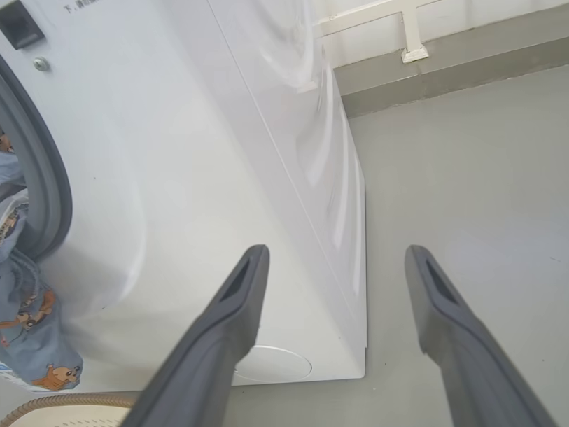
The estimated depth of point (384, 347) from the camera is 460 mm.
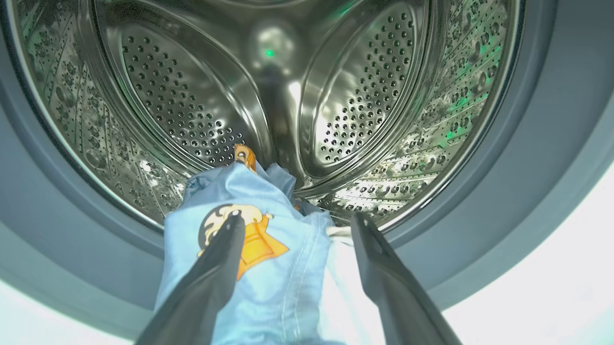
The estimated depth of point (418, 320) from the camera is 61 mm.
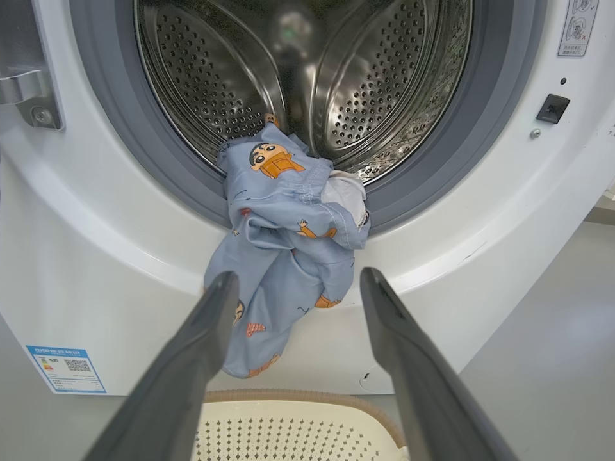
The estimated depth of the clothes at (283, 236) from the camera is 261 mm.
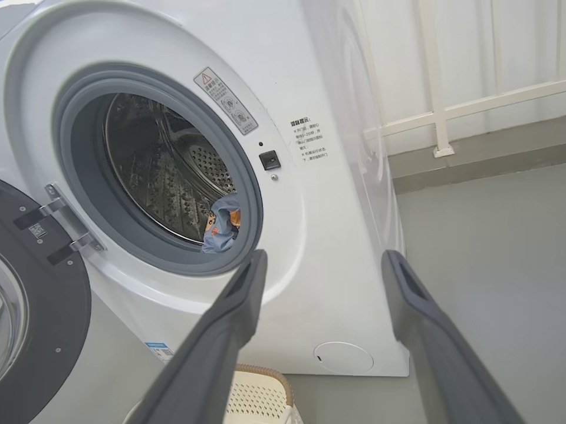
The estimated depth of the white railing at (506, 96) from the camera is 897 mm.
